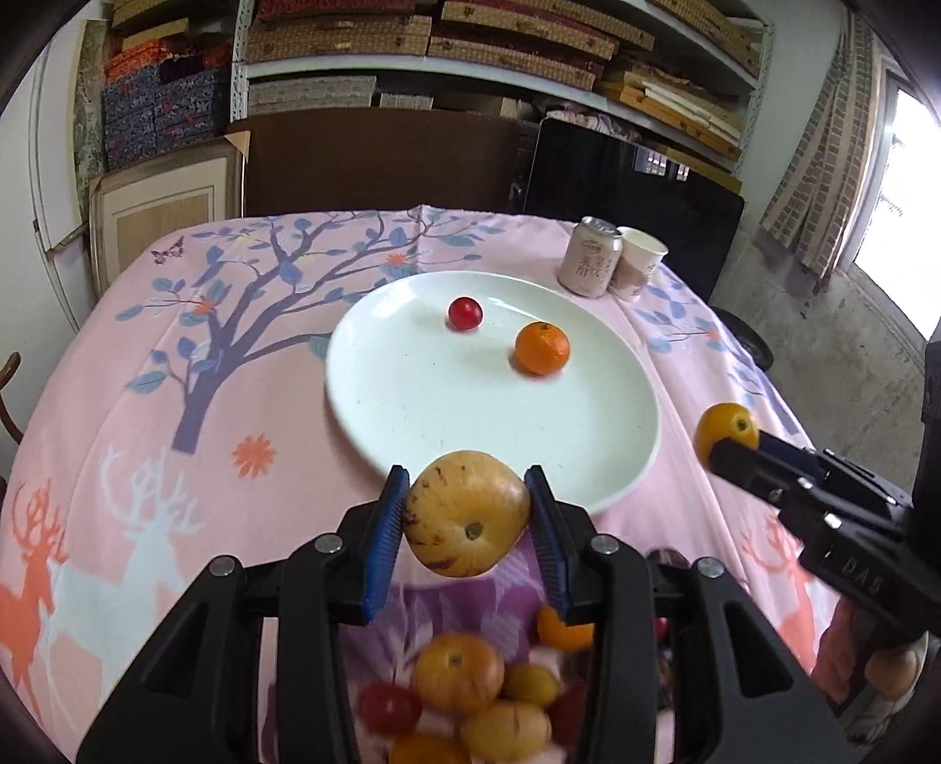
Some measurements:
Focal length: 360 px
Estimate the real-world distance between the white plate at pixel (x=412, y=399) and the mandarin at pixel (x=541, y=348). 0.108 meters
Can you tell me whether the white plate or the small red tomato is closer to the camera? the white plate
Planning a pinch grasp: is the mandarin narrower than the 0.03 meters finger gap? no
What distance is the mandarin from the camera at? 0.280 meters
